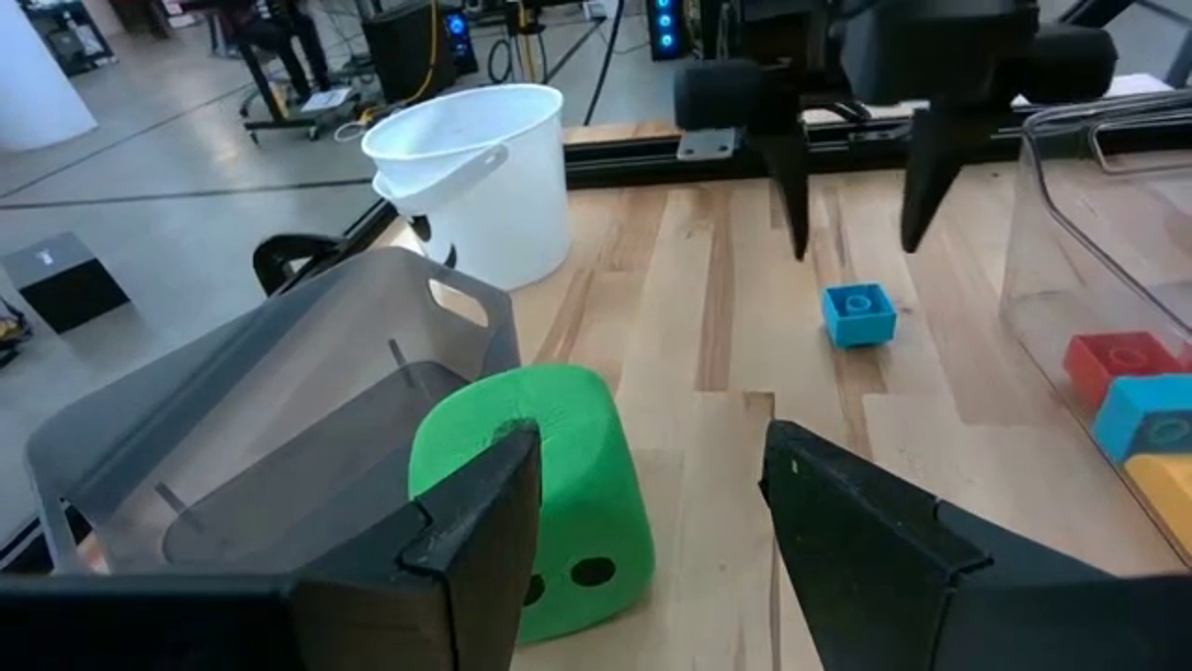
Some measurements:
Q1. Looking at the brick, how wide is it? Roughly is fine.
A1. 4cm

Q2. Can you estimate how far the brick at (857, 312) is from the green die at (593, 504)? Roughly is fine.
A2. 21cm

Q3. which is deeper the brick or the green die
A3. the brick

